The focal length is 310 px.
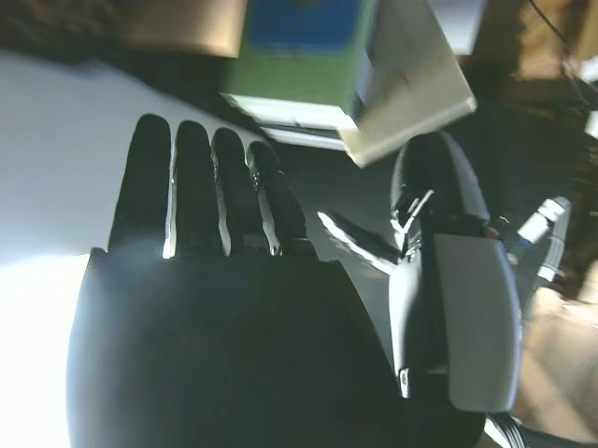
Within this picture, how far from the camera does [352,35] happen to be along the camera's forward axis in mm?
427

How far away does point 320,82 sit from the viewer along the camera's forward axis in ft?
1.441

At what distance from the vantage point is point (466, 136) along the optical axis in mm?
1031

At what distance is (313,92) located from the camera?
44.2cm
